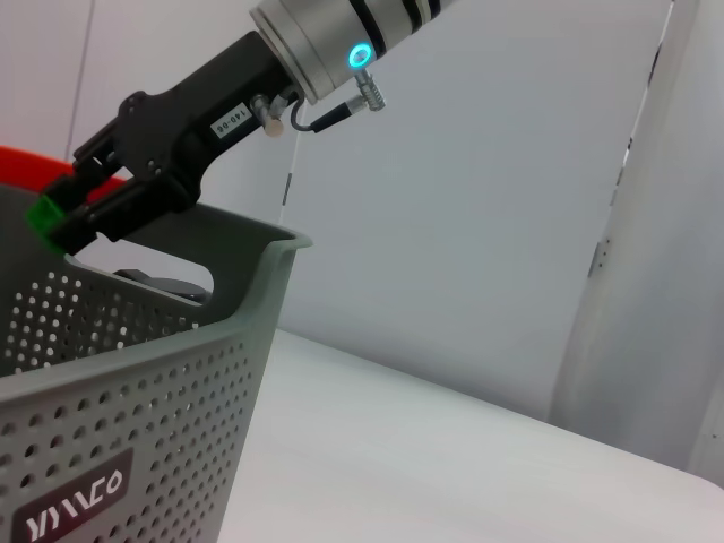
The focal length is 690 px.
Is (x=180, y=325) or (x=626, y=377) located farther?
(x=626, y=377)

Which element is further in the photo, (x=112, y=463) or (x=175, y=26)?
(x=175, y=26)

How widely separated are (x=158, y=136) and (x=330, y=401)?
0.375m

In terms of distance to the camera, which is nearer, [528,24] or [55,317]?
[55,317]

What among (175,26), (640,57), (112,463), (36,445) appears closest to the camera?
(36,445)

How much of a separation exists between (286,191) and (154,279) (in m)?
0.405

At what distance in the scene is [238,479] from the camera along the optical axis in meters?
0.492

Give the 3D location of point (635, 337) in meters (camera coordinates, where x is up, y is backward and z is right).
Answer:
(-0.074, -0.835, 0.336)

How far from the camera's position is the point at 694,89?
30.84 inches

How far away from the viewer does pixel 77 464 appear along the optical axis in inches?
9.33

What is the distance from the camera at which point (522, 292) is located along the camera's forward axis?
82.7 cm

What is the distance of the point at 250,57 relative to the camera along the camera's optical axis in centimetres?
37.5

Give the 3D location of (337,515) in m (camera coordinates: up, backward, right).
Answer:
(-0.165, -0.478, -0.012)

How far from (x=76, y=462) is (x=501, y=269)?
0.656 m

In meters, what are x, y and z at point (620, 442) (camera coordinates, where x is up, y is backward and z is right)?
(-0.206, -0.859, 0.328)

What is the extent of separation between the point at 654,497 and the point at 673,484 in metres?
0.060

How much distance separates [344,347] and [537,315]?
0.244 m

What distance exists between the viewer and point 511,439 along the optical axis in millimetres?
710

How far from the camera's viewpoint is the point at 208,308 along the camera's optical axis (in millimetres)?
426

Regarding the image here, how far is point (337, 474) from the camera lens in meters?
0.537

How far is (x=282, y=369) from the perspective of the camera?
0.745 m

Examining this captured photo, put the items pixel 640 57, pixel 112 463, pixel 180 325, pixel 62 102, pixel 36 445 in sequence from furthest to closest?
1. pixel 640 57
2. pixel 62 102
3. pixel 180 325
4. pixel 112 463
5. pixel 36 445

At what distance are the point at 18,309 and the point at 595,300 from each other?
0.628m
